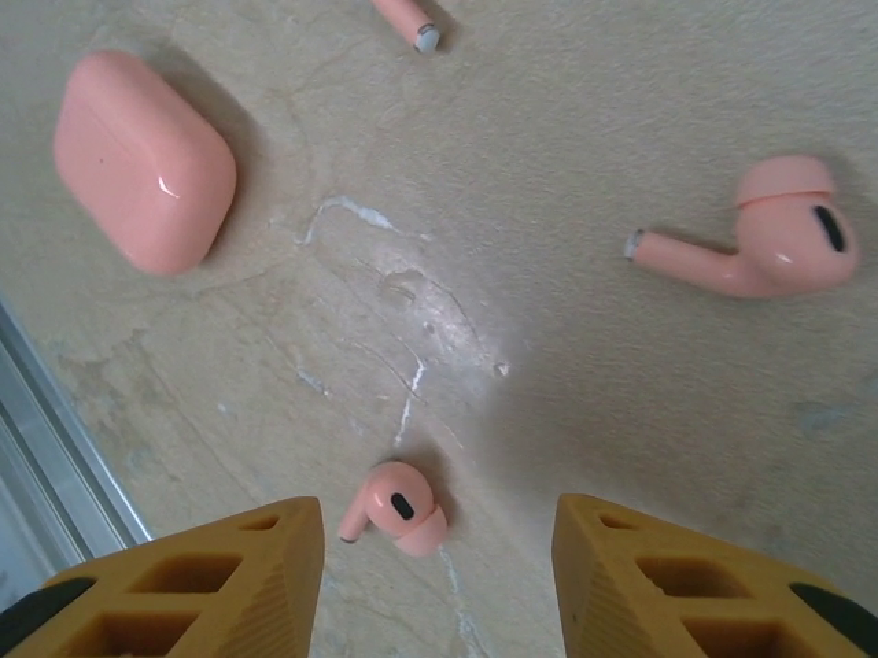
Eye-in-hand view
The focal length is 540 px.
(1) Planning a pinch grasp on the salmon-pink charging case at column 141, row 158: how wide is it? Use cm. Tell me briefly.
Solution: I'd say 5.6 cm.
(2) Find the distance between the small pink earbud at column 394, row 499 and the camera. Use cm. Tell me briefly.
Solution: The small pink earbud at column 394, row 499 sits about 12.0 cm away.
